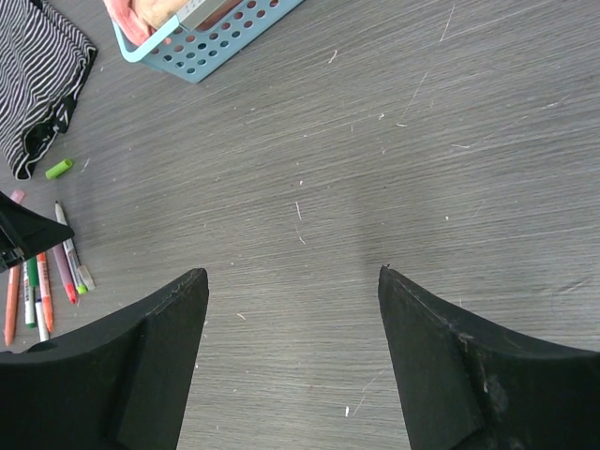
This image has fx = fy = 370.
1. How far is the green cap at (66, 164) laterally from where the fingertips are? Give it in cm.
Left 29.4cm
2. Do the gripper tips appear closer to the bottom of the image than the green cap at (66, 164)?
Yes
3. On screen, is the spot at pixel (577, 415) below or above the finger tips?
Below
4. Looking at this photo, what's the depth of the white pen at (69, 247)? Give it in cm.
46.3cm
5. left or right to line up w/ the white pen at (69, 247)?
Left
